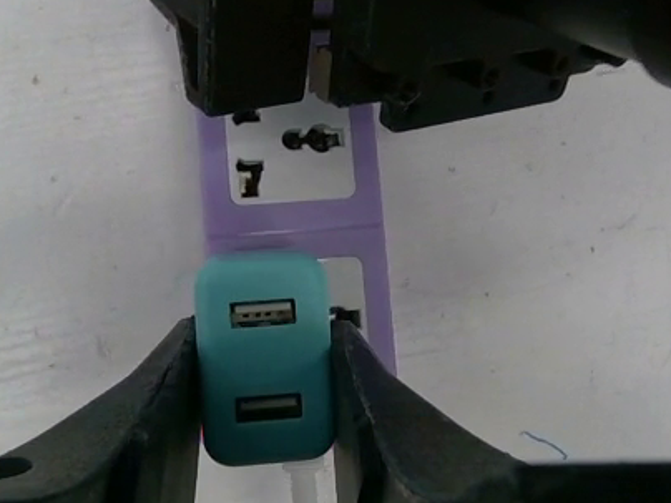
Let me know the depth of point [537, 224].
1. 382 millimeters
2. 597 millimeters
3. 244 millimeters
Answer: 3.
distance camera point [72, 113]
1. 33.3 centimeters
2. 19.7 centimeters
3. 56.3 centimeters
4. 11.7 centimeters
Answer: 2.
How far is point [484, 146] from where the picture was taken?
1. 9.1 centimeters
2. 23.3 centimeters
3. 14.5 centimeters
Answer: 2.
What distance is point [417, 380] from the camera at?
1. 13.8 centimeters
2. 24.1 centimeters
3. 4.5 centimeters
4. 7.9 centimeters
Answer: 2.
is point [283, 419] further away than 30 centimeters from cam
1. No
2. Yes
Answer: 1.
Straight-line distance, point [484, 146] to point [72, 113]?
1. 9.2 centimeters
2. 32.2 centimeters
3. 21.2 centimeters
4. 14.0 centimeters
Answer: 4.
